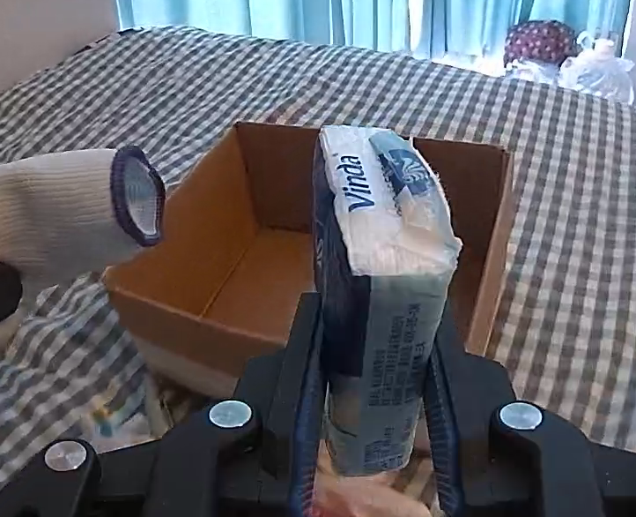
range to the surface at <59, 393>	359 millimeters
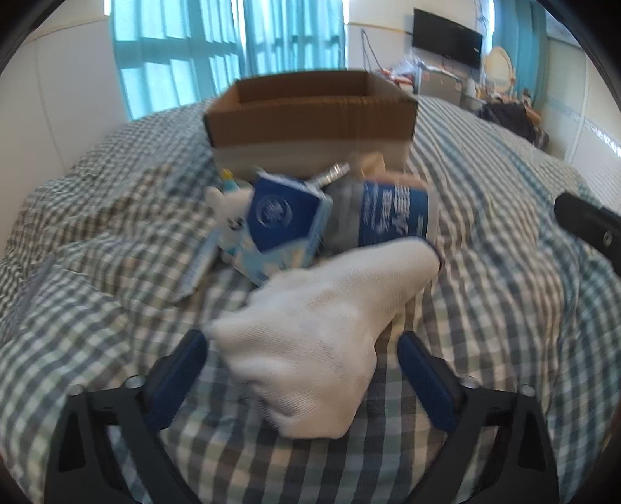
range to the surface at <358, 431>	98 millimeters
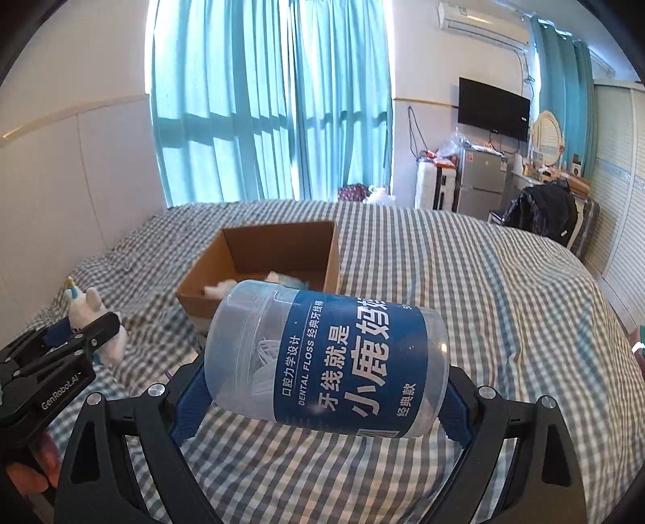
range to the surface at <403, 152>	1947 millimeters
